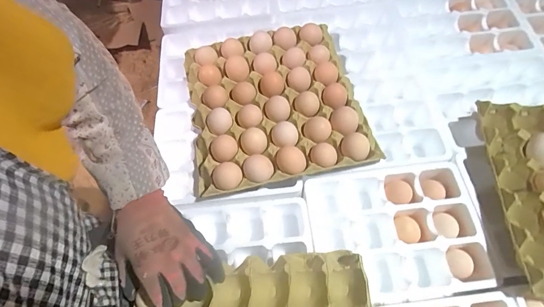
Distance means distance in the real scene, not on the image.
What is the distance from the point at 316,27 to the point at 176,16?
0.308 metres

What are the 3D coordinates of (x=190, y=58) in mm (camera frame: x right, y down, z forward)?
(-148, -174, 579)

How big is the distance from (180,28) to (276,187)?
0.398m

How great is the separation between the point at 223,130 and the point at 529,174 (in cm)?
45.3

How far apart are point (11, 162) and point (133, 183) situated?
150mm

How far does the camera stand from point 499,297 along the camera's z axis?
41.7 centimetres

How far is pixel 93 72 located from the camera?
1.130 feet

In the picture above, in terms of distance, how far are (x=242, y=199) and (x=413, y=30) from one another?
47.5 cm

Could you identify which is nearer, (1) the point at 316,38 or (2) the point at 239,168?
(2) the point at 239,168

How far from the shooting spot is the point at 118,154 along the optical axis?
35.4 cm

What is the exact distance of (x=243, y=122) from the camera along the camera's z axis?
513 millimetres

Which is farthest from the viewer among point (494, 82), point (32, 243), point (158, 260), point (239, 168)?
point (494, 82)

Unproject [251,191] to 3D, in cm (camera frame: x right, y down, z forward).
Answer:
(-3.2, 5.8, 49.0)

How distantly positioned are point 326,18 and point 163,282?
56.9cm

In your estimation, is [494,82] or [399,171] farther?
[494,82]

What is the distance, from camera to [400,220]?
496 mm

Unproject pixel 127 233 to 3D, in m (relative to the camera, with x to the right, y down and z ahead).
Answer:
(-0.163, 0.090, 0.357)

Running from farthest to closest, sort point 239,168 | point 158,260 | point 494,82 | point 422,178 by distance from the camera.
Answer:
1. point 494,82
2. point 422,178
3. point 239,168
4. point 158,260

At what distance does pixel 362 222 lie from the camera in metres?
0.527

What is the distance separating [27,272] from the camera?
19.9cm

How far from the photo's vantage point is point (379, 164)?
1.661 feet

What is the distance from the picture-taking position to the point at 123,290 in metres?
0.383

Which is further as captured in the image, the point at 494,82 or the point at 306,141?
the point at 494,82
